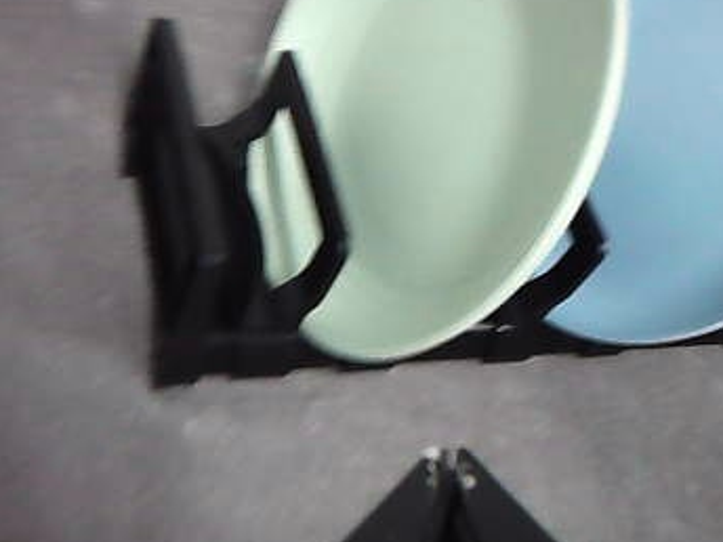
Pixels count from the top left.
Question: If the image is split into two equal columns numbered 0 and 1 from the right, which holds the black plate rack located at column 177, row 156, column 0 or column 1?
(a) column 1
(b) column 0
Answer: a

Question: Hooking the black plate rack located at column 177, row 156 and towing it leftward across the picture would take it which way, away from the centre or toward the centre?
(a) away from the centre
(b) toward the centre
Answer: a

